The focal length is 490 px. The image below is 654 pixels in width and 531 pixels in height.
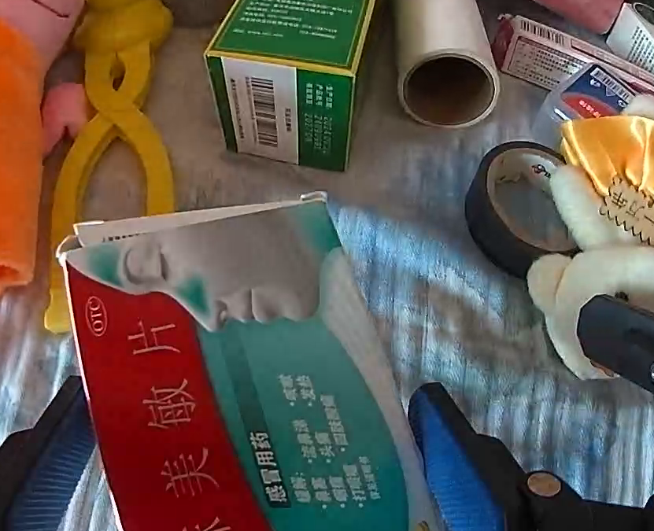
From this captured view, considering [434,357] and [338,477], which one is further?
[434,357]

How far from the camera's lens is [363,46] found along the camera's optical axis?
0.155 meters

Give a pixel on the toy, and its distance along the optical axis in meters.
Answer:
[622, 267], 0.123 meters

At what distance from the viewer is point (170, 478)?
0.084 metres

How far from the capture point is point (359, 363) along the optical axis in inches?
4.17

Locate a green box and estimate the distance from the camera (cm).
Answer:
[298, 39], 14.8 cm

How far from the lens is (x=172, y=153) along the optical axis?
0.610 ft

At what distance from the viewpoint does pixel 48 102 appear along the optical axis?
0.568ft

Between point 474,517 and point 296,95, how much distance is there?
133 millimetres

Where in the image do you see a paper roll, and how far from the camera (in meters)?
(441,39), 0.167 meters

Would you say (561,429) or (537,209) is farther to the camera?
(537,209)

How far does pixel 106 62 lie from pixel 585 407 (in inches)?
9.50

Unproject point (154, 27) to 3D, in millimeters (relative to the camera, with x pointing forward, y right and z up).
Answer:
(206, -80, 116)

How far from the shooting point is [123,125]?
0.590 feet

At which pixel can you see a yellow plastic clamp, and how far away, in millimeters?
[117,103], 184 millimeters

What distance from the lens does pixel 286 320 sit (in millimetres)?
104

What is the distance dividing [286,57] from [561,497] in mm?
140

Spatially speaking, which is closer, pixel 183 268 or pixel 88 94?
pixel 183 268

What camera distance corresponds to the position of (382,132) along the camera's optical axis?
0.195m

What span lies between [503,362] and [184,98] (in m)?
0.169

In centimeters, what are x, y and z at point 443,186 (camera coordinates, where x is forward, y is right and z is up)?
(18.4, 4.6, 3.0)
